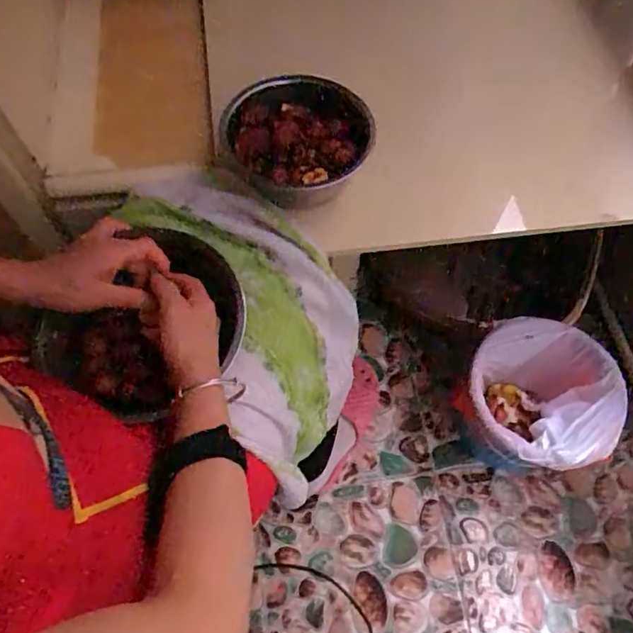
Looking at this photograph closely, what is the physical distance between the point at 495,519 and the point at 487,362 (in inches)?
10.80

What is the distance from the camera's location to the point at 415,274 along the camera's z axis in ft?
3.180

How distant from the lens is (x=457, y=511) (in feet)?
2.769

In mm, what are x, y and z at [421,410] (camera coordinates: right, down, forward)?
(188, 169, 927)

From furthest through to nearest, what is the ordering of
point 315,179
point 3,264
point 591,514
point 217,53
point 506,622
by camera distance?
1. point 217,53
2. point 591,514
3. point 506,622
4. point 315,179
5. point 3,264

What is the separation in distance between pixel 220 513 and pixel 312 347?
0.897 feet

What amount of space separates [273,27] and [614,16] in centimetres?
61.8

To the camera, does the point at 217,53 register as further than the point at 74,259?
Yes

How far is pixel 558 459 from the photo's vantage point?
2.185 feet

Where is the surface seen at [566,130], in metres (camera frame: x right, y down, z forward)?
(0.582, -0.429, 1.230)

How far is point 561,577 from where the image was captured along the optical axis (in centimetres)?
79.6

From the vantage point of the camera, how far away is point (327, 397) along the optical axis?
658 mm

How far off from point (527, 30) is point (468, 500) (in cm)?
96.0

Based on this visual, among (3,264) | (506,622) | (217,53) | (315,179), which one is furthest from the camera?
(217,53)

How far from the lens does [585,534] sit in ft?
2.718

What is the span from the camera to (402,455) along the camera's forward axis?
2.931ft

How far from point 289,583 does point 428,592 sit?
0.214 m

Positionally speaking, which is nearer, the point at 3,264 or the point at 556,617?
the point at 3,264

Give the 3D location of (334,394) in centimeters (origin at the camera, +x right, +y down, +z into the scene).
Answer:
(2.4, 10.1, 67.7)

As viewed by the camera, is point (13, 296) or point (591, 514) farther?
point (591, 514)

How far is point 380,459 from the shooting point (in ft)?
2.919

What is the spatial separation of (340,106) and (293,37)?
0.400 m

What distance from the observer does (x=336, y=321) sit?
2.045ft
